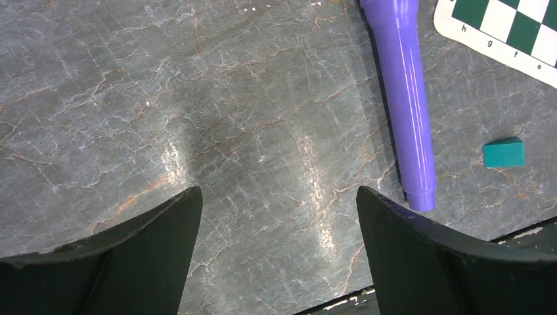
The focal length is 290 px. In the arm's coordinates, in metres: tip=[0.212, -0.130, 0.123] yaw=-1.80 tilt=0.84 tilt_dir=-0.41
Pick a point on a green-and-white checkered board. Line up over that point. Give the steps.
Green-and-white checkered board: at (505, 27)
Spot straight below the gripper: (255, 172)
Gap right in the image ≈ 0.269 m
Gap up in the image ≈ 0.151 m
Image right, in the arm's axes = (cos(yaw), sin(yaw)) = (cos(-1.80), sin(-1.80)) = (-0.227, -0.974)
Image up, in the arm's axes = (-sin(yaw), cos(yaw)) = (0.974, -0.227)
Move = gap right * image right + gap up * image up = 0.269 * (-0.227, -0.974) + 0.151 * (0.974, -0.227) = (0.086, -0.296) m
Target = tip + move = (0.212, -0.130) + (0.086, -0.296) = (0.298, -0.426) m
Length of the move = sqrt(0.086^2 + (-0.296)^2) = 0.308 m
Lined up before the move (within 0.02 m)? 0.308 >= 0.02, so no
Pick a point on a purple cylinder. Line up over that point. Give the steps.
Purple cylinder: at (391, 14)
Spot straight below the gripper: (255, 172)
Gap right in the image ≈ 0.109 m
Gap up in the image ≈ 0.133 m
Image right, in the arm's axes = (cos(yaw), sin(yaw)) = (cos(-1.80), sin(-1.80)) = (-0.227, -0.974)
Image up, in the arm's axes = (-sin(yaw), cos(yaw)) = (0.974, -0.227)
Move = gap right * image right + gap up * image up = 0.109 * (-0.227, -0.974) + 0.133 * (0.974, -0.227) = (0.105, -0.136) m
Target = tip + move = (0.212, -0.130) + (0.105, -0.136) = (0.317, -0.266) m
Length of the move = sqrt(0.105^2 + (-0.136)^2) = 0.172 m
Lined up before the move (within 0.02 m)? 0.172 >= 0.02, so no
